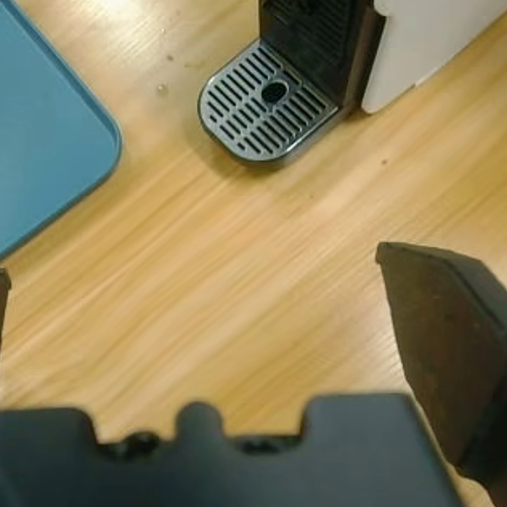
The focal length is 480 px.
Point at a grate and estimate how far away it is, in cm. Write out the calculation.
Position in the image: (260, 111)
Opposite edges: (227, 146), (296, 71)
Size in pixels = √((296 − 227)² + (146 − 71)²) = 102 px
Physical size ≈ 7.3 cm
Distance = focal length × physical size ÷ size in pixels = 480 × 7.3 ÷ 102 = 34.4 cm
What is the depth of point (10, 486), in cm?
5.1
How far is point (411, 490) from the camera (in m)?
0.049
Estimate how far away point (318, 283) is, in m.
0.328
